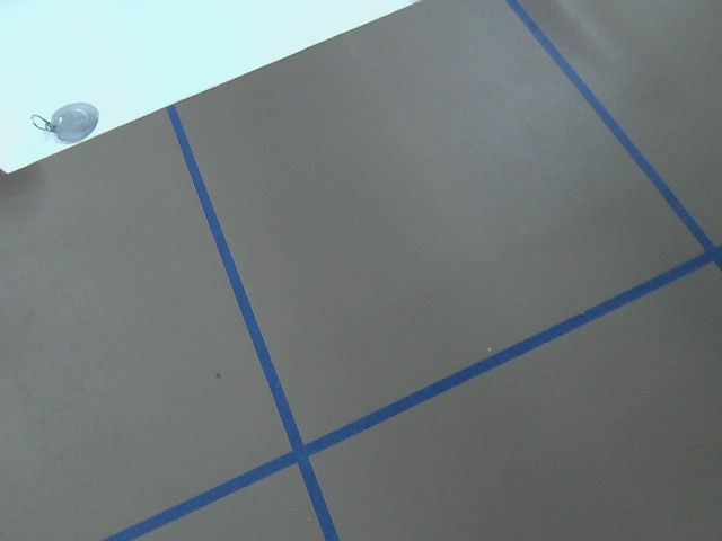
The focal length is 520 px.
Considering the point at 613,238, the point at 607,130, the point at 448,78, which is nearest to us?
the point at 613,238

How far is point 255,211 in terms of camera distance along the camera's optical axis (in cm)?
51.5

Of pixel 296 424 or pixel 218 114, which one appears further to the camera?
pixel 218 114

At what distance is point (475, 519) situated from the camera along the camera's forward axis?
0.400m

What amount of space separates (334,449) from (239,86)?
0.395 meters

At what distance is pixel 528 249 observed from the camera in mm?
475

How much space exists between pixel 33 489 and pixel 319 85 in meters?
0.466

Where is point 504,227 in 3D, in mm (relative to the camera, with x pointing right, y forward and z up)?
(133, 486, 42)

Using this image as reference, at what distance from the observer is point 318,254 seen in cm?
49.2

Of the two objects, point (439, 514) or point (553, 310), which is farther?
point (553, 310)

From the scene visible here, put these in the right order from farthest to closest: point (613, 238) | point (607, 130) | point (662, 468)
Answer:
point (607, 130) > point (613, 238) > point (662, 468)

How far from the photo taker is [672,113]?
1.682 ft

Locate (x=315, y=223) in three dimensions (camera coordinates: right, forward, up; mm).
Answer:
(-44, 504, 47)

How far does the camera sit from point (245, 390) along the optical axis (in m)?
0.450

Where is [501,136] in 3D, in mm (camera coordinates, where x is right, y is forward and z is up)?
(140, 521, 135)

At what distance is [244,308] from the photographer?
18.84 inches

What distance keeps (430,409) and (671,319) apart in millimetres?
219

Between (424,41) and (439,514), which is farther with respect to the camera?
(424,41)

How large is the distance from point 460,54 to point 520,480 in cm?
42.6

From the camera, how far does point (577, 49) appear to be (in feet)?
1.809

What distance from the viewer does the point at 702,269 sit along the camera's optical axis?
456 millimetres

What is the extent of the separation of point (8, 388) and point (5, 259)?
0.436 ft

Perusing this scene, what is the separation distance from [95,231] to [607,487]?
0.513 m
